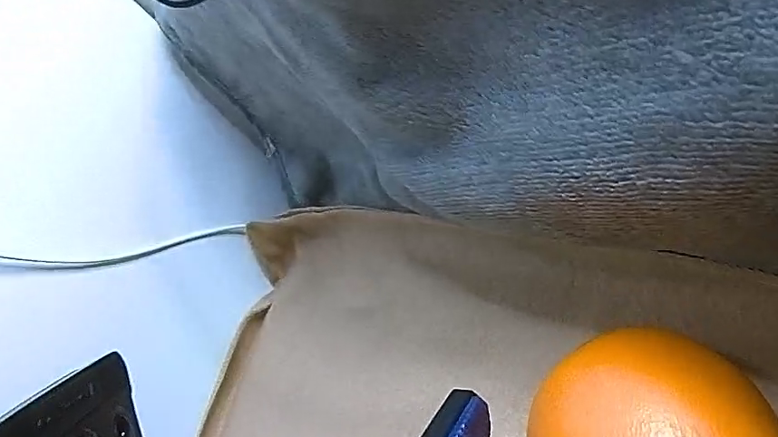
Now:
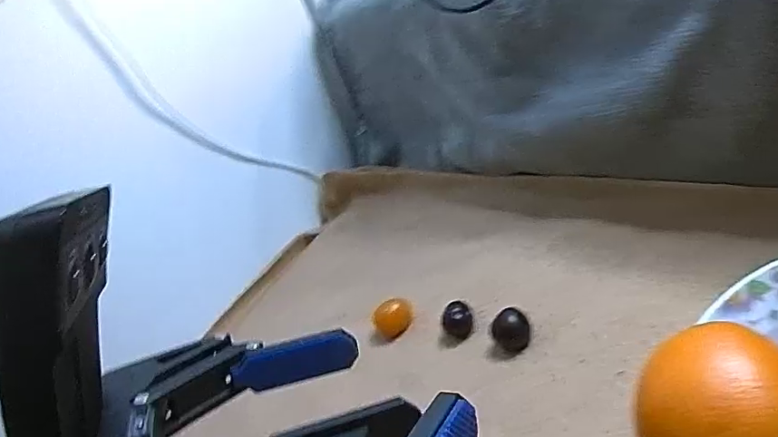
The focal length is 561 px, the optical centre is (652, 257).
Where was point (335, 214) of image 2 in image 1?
[284, 269]
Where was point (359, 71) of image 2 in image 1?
[228, 72]
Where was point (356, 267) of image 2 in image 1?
[309, 393]
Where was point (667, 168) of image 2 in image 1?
out of view
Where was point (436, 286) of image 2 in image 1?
out of view
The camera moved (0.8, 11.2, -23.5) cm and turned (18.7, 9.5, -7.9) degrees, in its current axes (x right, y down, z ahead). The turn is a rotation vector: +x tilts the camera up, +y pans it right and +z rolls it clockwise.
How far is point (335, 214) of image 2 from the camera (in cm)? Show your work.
In image 1: (284, 269)
Lens distortion: too large to triangulate
Depth by eye ≈ 51.1 cm
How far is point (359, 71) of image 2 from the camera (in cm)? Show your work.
In image 1: (228, 72)
Lens distortion: too large to triangulate
Depth by eye ≈ 46.2 cm
